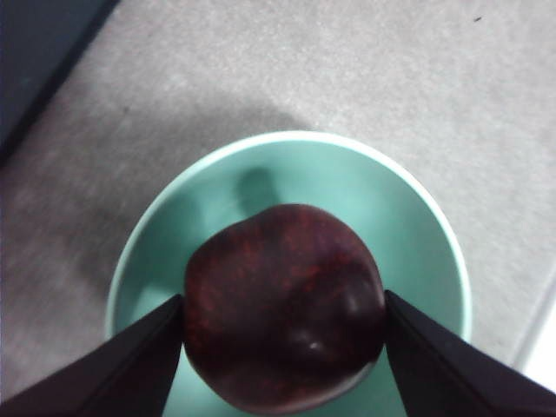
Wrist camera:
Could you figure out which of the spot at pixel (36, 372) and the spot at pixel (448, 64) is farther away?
the spot at pixel (448, 64)
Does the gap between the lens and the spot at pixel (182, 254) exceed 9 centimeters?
yes
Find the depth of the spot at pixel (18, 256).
16.7 centimeters
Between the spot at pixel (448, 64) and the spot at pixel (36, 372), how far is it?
23.8 centimeters
